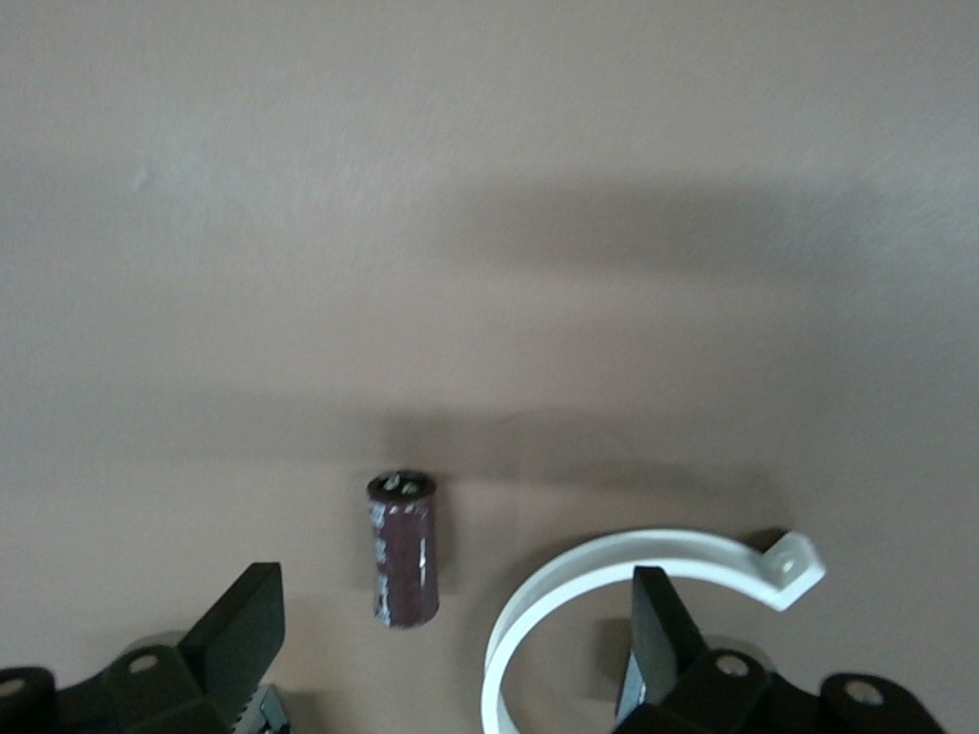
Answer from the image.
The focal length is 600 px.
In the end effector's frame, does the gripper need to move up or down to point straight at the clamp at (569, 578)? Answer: Down
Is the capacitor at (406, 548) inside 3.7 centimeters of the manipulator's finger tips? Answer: No
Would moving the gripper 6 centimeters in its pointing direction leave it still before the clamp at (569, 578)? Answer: Yes
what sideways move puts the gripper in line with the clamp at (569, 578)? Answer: Right: 0.042 meters
